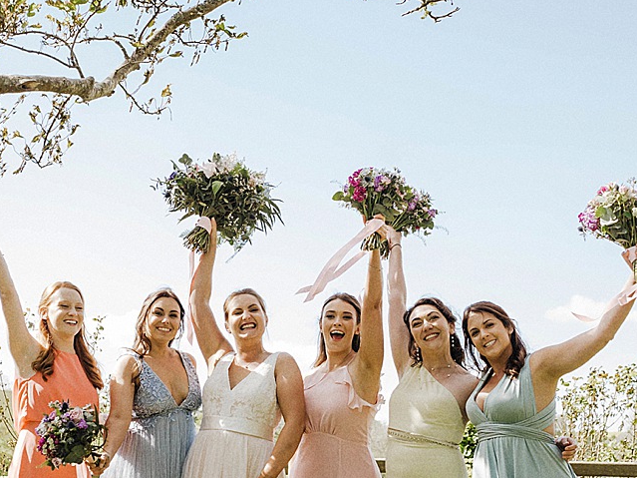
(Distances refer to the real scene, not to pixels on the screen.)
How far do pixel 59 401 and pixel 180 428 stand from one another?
2.71 feet

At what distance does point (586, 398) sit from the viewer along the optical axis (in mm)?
12355

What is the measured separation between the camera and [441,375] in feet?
18.2

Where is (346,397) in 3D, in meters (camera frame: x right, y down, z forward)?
(0.16, 0.98, 5.43)

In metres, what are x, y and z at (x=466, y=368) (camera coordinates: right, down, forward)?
(0.90, 0.82, 5.62)

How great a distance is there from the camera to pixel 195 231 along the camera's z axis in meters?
5.97

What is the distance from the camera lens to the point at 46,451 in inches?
190

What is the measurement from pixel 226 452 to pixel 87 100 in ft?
7.32

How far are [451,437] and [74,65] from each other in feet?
10.2

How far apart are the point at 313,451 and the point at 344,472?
225 mm

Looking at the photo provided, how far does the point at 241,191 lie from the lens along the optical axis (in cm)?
595

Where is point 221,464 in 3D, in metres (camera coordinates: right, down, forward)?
(-0.59, 1.37, 5.28)

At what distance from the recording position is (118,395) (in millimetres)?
5423

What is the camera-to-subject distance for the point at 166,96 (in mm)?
5227

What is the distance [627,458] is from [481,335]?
7.42m

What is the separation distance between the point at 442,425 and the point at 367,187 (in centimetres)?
155

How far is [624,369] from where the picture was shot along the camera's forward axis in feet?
39.2

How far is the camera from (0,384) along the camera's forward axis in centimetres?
1145
